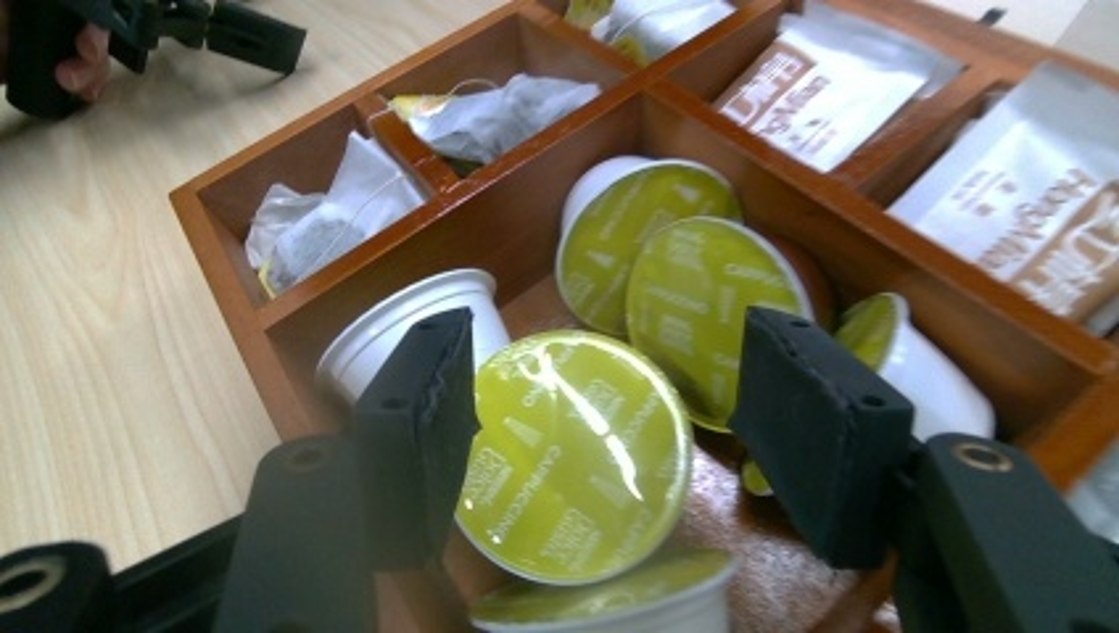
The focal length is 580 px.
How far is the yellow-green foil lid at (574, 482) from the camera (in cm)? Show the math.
Real size ≈ 5.3 cm
Opposite edges: (560, 584), (595, 336)
Apparent size = √((595 − 560)² + (584 − 336)²) = 250 px
Depth = focal length × real size ÷ apparent size = 580 × 5.3 ÷ 250 = 12.3 cm
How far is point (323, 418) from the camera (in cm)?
13.1
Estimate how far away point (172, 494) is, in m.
0.172
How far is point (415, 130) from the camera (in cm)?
16.7
